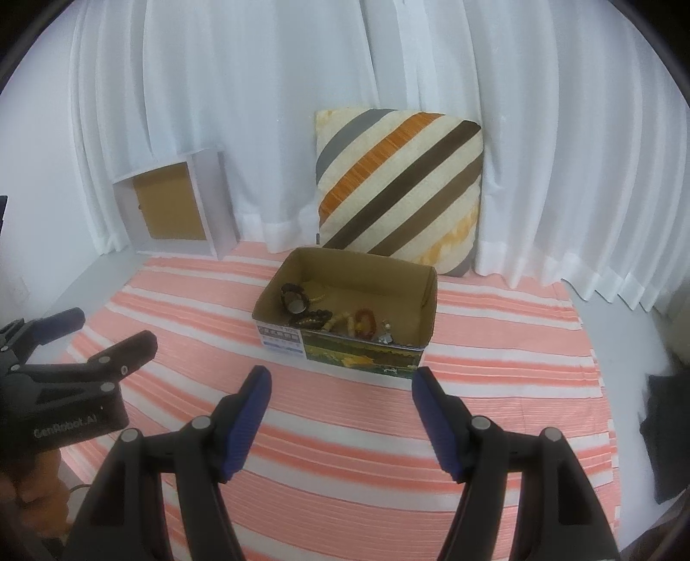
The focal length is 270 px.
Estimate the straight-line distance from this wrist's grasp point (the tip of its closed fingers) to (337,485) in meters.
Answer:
0.252

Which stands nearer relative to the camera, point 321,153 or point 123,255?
point 321,153

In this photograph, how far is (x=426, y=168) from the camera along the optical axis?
1.578ft

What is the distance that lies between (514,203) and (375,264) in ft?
1.176

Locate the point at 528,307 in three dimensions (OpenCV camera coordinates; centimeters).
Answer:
(44.4, 2.3, 50.8)

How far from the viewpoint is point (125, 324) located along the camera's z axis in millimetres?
499

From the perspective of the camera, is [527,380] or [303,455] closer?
[303,455]

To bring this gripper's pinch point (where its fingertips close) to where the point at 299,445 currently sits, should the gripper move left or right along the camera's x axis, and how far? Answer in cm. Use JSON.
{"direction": "left", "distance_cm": 5.7}

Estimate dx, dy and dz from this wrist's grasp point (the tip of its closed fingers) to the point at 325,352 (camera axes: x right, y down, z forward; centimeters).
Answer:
(-2.3, 4.8, 27.6)

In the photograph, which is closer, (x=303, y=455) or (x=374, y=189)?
(x=303, y=455)

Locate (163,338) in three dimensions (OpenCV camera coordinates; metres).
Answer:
(-0.378, 0.086, 0.470)

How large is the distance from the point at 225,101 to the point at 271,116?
0.158 metres

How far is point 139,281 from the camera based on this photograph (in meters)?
0.636

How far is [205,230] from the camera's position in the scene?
61.8 cm

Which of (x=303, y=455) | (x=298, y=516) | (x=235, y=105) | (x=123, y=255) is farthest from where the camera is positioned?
(x=123, y=255)

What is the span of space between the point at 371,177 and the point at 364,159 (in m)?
0.041

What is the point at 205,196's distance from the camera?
22.40 inches

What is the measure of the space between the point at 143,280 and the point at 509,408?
37.39 inches

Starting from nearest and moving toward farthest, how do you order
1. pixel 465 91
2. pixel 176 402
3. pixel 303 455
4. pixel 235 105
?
pixel 303 455
pixel 176 402
pixel 465 91
pixel 235 105

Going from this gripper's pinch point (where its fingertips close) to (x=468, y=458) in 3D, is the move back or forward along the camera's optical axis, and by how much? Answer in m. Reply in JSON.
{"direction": "back", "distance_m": 0.065}

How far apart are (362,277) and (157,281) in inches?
22.76

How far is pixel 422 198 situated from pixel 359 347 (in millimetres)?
340

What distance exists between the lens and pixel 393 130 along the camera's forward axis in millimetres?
467

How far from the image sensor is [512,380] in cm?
37.5

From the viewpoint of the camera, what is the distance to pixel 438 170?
0.479 m

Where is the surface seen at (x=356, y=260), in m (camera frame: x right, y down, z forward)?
(0.032, -0.071, 0.512)

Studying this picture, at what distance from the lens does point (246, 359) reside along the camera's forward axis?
17.20 inches
